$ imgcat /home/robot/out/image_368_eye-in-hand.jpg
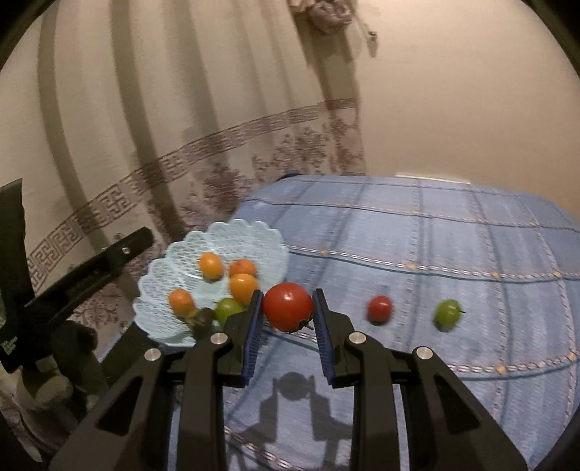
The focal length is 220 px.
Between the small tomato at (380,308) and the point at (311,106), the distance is 0.672 meters.
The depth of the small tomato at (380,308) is 0.203 meters.
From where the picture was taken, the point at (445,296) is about 0.206 meters away.
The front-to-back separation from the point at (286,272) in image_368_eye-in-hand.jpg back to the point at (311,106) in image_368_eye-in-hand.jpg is 0.338 meters.
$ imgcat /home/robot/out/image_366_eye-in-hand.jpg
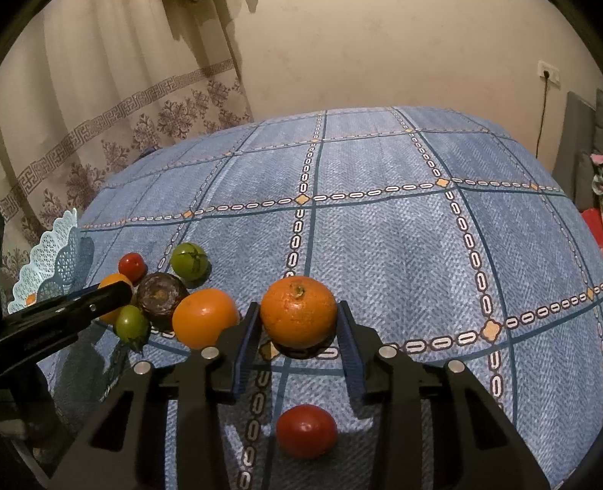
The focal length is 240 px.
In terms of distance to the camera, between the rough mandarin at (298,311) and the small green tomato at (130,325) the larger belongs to the small green tomato.
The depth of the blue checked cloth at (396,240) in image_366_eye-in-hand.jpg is 0.151 meters.
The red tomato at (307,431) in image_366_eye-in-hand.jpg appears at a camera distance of 0.073 meters.
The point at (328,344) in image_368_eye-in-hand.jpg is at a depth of 0.075 meters.
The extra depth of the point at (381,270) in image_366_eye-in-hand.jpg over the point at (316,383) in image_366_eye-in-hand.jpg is 0.035 meters.
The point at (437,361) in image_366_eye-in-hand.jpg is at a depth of 0.094 meters.
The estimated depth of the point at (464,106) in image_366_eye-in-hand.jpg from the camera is 0.703 meters.
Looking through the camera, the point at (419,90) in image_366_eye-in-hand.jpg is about 0.729 meters away.
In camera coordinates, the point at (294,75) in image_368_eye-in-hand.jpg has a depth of 0.571 meters.
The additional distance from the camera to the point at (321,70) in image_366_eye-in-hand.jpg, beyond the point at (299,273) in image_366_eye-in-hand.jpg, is 0.619 meters.
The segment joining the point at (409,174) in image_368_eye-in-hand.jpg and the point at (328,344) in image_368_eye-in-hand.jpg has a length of 1.135 meters.
